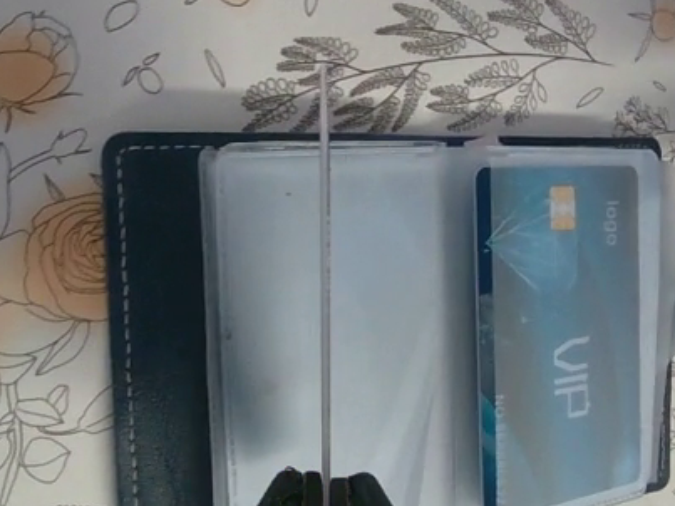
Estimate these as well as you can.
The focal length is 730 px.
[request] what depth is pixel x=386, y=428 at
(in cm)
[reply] about 16.2 cm
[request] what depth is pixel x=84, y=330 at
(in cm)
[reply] about 14.7 cm
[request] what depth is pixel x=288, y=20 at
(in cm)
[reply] about 16.2 cm
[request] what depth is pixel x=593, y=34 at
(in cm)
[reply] about 20.3 cm
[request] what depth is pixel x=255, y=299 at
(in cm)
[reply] about 14.5 cm
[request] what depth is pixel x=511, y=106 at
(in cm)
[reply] about 19.2 cm
